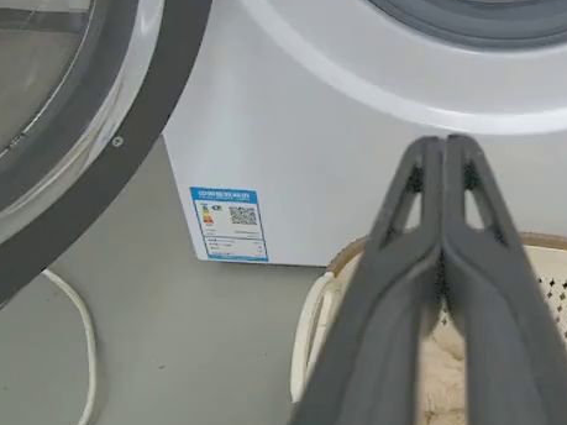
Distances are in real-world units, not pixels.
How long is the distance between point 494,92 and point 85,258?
1.737 feet

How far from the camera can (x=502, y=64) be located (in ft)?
1.620

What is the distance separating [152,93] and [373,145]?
8.16 inches

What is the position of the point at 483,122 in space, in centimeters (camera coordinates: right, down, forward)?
(17.8, -7.8, 52.7)

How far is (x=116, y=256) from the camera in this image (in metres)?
0.814

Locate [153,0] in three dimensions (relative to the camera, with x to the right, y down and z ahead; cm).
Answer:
(-6.7, -10.9, 32.9)

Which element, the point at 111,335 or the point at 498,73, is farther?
the point at 111,335

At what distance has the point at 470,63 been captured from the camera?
0.502m

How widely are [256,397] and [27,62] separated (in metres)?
0.385

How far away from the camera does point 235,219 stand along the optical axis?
68.1cm

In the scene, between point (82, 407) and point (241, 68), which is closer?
point (241, 68)

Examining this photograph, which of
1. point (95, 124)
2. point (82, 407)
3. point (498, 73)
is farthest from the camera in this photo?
point (82, 407)

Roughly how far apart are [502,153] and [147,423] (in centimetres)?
41.6

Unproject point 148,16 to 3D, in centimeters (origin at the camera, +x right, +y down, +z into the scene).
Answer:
(-6.9, -10.2, 33.3)

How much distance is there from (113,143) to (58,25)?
87 mm

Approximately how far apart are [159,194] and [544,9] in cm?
57.9

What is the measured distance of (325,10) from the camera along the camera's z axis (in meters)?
0.505

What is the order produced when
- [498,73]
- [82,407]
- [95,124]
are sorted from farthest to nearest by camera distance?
[82,407]
[498,73]
[95,124]

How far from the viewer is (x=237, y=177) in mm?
636

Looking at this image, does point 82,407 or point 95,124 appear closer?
point 95,124

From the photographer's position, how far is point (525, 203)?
1.873 ft

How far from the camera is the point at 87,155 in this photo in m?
0.347

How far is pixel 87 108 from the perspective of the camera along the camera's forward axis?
14.59 inches
